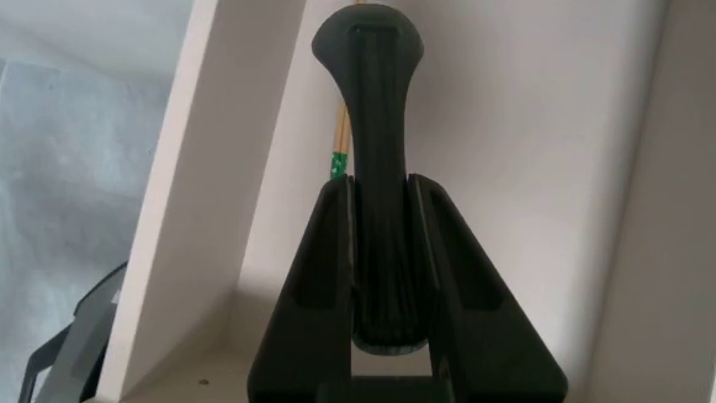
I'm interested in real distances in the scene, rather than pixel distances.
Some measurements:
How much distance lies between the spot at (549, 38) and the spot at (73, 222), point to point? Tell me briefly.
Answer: 100.1cm or so.
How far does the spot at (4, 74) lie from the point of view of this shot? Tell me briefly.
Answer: Estimated at 91.5cm.
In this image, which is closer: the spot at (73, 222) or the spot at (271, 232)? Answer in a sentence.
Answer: The spot at (271, 232) is closer.
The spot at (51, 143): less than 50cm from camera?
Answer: no
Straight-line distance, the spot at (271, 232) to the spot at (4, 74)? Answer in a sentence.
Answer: They're about 95.3cm apart.
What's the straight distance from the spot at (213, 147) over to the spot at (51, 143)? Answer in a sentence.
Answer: I'd say 89.0cm.
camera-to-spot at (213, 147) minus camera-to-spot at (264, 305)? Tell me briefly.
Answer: Close to -10.5cm.
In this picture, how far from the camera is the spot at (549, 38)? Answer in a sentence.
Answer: The spot at (549, 38) sits about 37.9cm away.
